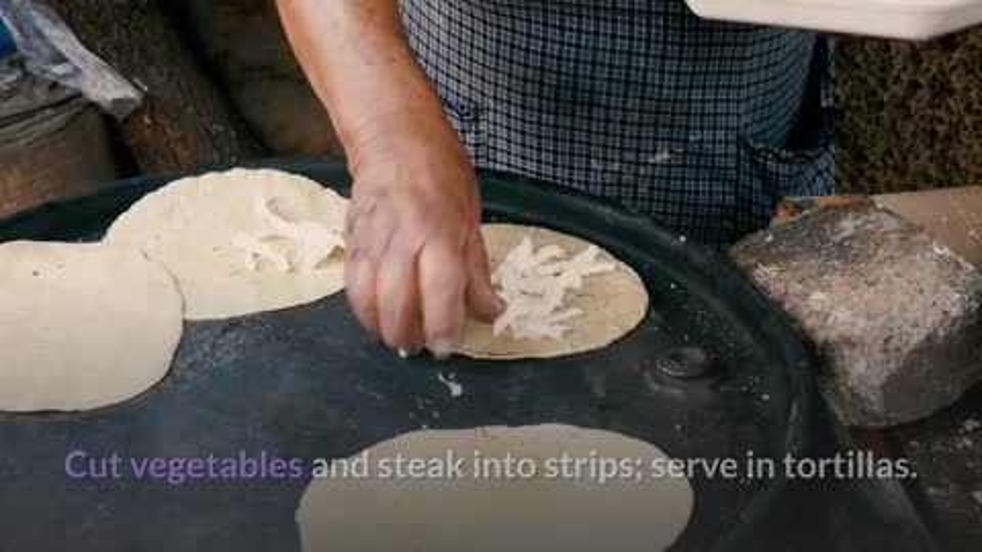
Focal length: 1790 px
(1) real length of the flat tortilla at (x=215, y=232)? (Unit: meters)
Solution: approx. 0.16 m
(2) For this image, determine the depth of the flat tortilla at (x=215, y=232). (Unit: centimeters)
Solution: approx. 123 cm
